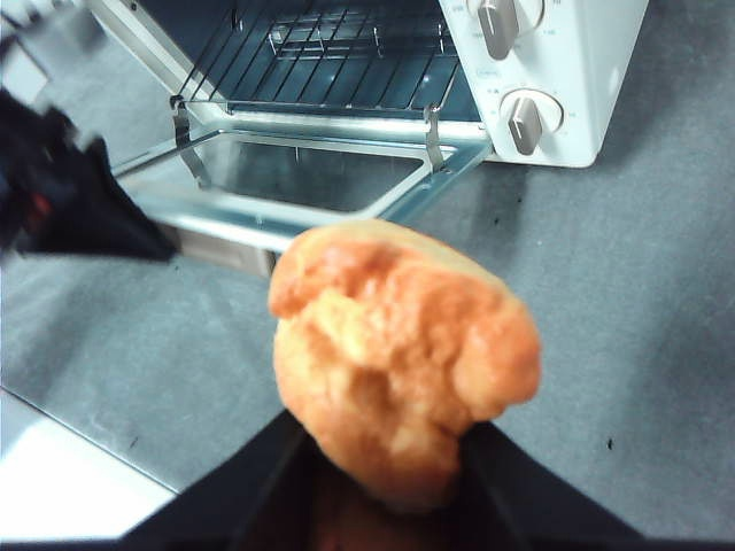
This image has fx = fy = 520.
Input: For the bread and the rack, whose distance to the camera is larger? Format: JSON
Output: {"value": "rack"}
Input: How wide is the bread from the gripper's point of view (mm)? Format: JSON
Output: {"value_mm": 46}
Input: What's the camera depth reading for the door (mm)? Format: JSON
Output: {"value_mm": 476}
